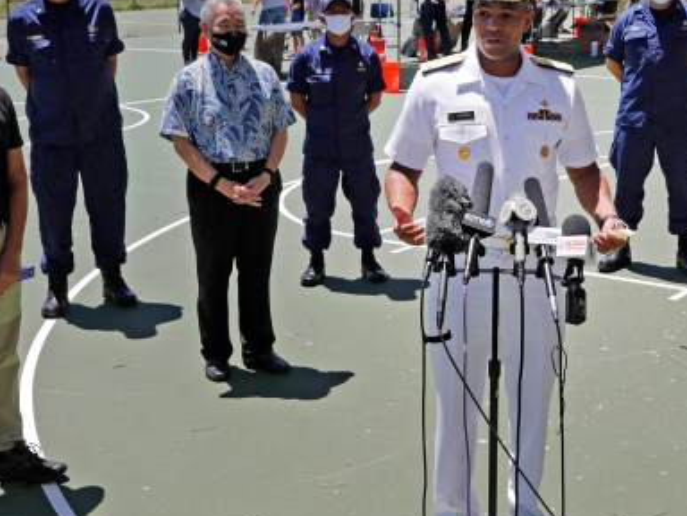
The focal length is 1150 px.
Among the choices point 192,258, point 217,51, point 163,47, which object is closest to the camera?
point 217,51

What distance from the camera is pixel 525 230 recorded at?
3325mm

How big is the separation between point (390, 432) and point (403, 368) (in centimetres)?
89

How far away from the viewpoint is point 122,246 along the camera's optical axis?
312 inches

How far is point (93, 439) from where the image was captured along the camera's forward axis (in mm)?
5791

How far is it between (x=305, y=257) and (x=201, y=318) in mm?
2585

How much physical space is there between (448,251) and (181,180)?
29.2ft

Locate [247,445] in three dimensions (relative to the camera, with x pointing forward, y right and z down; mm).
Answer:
(5637, -449, 891)

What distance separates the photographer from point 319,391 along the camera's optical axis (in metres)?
6.26

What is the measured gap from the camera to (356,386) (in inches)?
248

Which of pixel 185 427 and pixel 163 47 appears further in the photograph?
pixel 163 47

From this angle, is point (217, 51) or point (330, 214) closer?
point (217, 51)

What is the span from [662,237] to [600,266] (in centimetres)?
109

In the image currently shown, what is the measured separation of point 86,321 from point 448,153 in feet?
13.4

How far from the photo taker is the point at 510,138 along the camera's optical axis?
4078mm

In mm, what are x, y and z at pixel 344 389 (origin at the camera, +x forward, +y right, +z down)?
(6257, 12, 703)

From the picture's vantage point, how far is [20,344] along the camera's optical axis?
7132 millimetres

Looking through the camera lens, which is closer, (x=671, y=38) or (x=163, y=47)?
(x=671, y=38)

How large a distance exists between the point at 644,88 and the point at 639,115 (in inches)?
7.6

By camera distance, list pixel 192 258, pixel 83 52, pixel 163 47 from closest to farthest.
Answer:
pixel 83 52
pixel 192 258
pixel 163 47

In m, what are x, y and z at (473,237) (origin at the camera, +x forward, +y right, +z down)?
(3.37, 0.38, -0.06)

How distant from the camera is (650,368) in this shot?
6.35m

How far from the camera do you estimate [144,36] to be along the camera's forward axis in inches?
1141
